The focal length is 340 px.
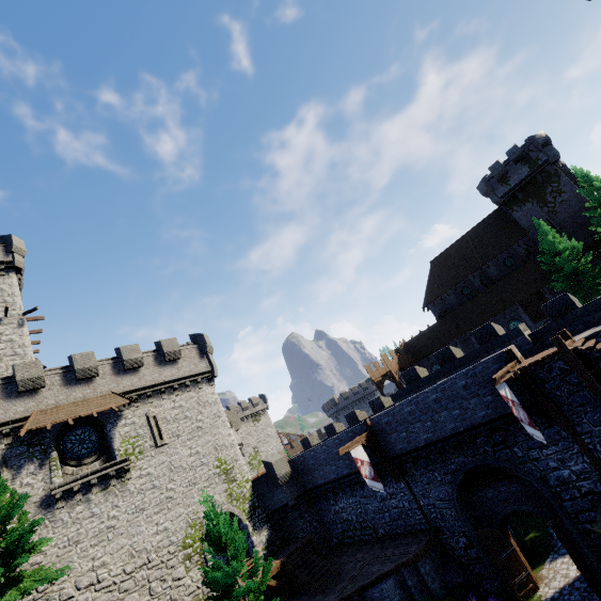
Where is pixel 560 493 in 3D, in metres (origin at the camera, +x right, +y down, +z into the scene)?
(11.94, 8.85, 15.15)

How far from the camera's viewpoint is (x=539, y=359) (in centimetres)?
1376

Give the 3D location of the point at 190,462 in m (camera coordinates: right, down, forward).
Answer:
(-7.85, 11.67, 24.43)

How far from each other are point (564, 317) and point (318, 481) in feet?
64.2

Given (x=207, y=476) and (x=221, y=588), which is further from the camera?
(x=207, y=476)

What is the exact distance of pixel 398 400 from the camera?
79.7ft

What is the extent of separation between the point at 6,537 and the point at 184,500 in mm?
9570

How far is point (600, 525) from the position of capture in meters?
11.9

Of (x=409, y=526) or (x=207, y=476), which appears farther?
(x=207, y=476)

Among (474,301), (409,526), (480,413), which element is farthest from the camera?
(474,301)

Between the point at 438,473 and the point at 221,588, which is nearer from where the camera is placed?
the point at 221,588

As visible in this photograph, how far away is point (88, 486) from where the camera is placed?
2054 cm

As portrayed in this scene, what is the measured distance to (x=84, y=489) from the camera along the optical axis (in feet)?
66.9

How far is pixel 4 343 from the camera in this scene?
27163 mm

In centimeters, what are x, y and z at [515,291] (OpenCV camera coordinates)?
(2393, -92, 3751)

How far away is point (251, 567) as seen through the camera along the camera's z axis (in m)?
22.9

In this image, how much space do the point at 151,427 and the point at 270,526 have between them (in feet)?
37.7

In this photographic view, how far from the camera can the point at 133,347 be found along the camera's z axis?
85.5ft

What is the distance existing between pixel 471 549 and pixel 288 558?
440 inches

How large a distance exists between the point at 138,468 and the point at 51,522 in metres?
4.89

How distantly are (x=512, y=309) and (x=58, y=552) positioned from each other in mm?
43341

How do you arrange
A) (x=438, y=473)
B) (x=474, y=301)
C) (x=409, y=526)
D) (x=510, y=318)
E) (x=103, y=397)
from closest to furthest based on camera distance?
(x=438, y=473) → (x=409, y=526) → (x=103, y=397) → (x=510, y=318) → (x=474, y=301)

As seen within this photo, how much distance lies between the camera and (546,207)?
122 ft
